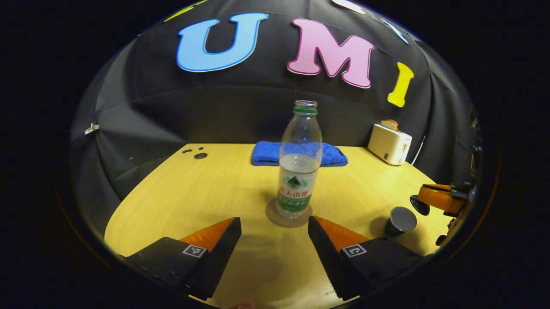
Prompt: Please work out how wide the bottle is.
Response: 0.060 metres

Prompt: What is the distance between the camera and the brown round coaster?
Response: 0.240 metres from the camera.

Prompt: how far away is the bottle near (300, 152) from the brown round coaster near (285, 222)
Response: Best guess: 0.165 metres.

